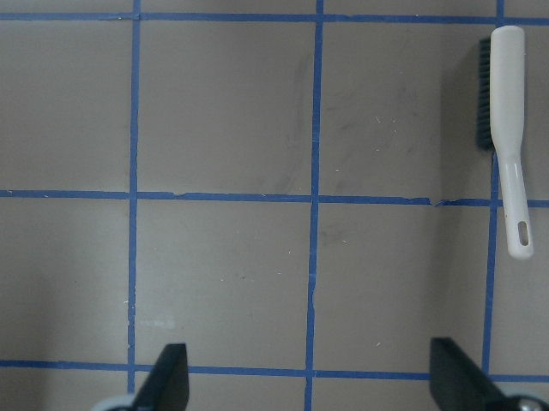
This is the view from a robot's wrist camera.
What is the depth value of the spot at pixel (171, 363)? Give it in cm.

12.8 centimetres

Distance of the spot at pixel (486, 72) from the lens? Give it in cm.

51.2 centimetres

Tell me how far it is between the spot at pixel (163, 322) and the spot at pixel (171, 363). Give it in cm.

44.1 centimetres

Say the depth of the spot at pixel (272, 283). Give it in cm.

53.4 centimetres

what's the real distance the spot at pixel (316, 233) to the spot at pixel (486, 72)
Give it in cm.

30.3 centimetres

